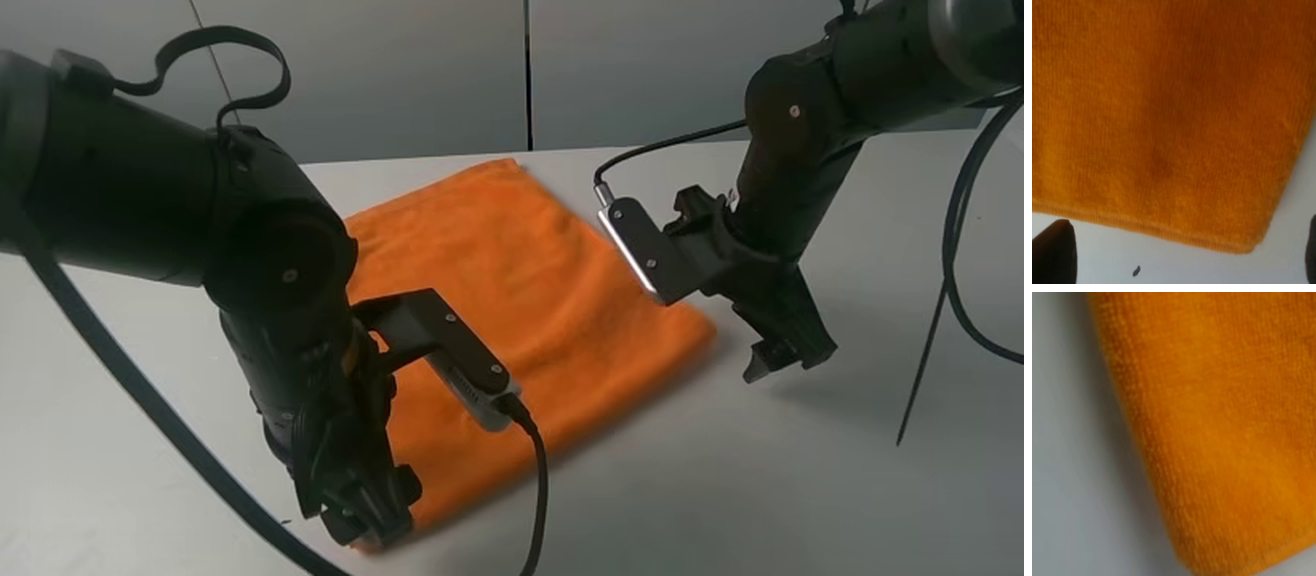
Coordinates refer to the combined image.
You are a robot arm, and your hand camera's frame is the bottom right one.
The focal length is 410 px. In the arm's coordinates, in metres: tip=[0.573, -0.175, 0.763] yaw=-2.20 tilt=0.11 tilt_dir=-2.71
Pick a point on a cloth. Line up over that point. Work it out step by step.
Cloth: at (1260, 414)
Spot straight below the gripper: (1195, 559)
Gap right in the image ~ 0.020 m
Gap up in the image ~ 0.038 m
Image right, in the arm's axes = (cos(yaw), sin(yaw)) = (cos(-2.20), sin(-2.20)) = (-0.589, -0.808)
Image up, in the arm's axes = (-sin(yaw), cos(yaw)) = (0.808, -0.589)
Move = gap right * image right + gap up * image up = 0.020 * (-0.589, -0.808) + 0.038 * (0.808, -0.589) = (0.019, -0.039) m
New position = tip + move = (0.573, -0.175) + (0.019, -0.039) = (0.592, -0.214) m
Length of the move = sqrt(0.019**2 + (-0.039)**2) = 0.043 m
Lined up before the move (within 0.02 m)? 0.043 >= 0.02, so no
